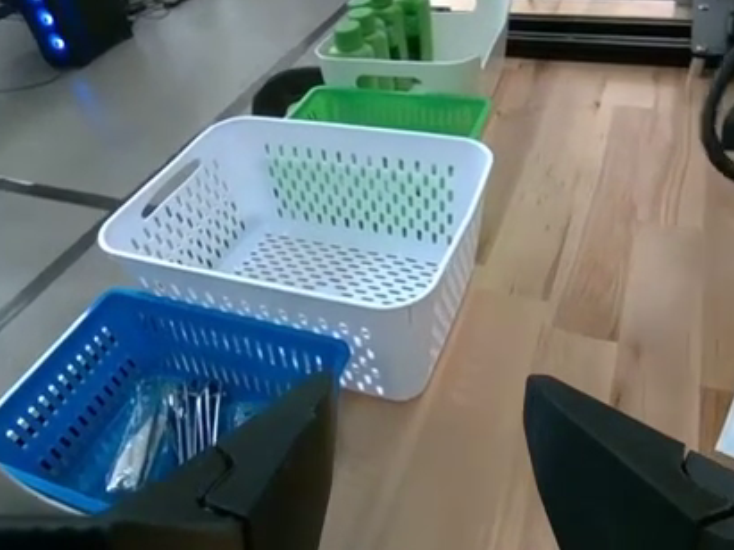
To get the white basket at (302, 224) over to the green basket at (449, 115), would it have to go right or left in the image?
right
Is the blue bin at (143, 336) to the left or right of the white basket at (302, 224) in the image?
left
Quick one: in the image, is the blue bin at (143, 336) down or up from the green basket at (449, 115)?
down
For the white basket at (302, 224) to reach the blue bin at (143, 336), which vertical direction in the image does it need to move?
down
